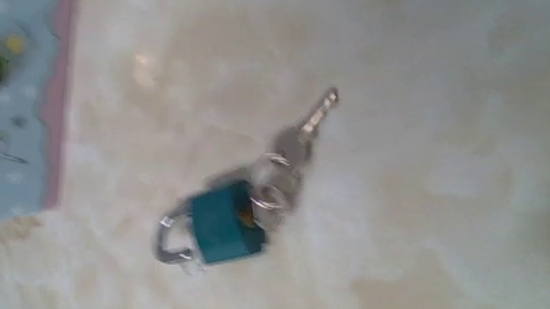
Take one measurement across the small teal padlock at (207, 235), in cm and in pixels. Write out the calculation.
True size ≈ 2.3 cm
Edges: (196, 196), (216, 262)
Size in the image = √((216 - 196)² + (262 - 196)²) = 69 px
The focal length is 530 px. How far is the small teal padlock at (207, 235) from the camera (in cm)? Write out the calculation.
Distance from the camera = focal length × true size / size in the image = 530 × 2.3 / 69 = 17.7 cm
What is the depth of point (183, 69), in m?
0.192
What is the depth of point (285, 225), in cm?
16.5
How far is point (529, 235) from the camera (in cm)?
11.2
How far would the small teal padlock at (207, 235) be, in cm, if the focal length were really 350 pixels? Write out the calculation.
Distance from the camera = focal length × true size / size in the image = 350 × 2.3 / 69 = 11.7 cm
